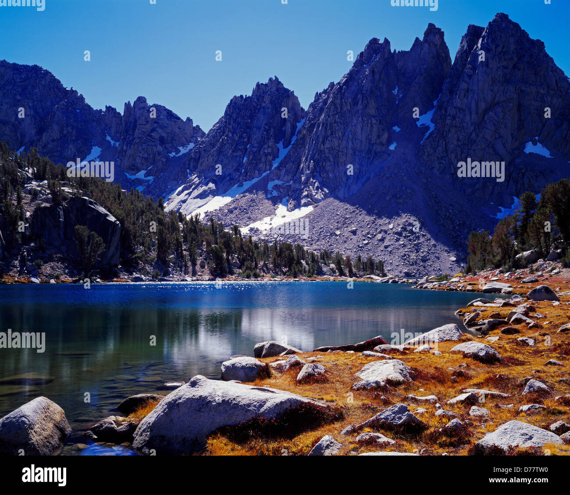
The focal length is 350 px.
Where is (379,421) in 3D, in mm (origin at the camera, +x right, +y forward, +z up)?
(2790, 10359, -5158)

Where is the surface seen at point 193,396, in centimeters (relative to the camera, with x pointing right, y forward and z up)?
(-312, 1192, -510)

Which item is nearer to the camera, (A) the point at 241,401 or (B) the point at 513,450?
(B) the point at 513,450

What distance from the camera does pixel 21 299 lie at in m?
61.6

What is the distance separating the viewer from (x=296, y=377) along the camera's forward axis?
689 inches

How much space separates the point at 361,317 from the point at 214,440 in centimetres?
3772

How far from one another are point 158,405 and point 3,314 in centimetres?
4418

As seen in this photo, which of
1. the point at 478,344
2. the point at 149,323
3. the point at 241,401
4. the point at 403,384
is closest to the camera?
the point at 241,401

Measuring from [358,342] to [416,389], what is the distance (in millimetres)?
14794

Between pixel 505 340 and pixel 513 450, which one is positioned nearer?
pixel 513 450

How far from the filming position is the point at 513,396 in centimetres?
1275

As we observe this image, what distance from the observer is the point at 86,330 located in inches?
1363

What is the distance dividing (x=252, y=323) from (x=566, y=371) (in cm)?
3061

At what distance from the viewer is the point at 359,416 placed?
38.8 ft

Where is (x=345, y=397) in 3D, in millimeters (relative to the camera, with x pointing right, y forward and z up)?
(2408, 13945, -5980)

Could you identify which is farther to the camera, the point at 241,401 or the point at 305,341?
the point at 305,341

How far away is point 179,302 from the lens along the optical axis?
6481 centimetres

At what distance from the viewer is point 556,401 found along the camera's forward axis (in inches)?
458

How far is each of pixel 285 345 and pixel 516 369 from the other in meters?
14.2

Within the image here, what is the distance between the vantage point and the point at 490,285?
69812mm

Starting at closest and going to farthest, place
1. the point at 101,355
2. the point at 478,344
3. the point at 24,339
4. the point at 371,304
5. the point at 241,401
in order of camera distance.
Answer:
1. the point at 241,401
2. the point at 478,344
3. the point at 101,355
4. the point at 24,339
5. the point at 371,304

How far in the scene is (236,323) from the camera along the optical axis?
135 feet

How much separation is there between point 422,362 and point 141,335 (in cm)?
2491
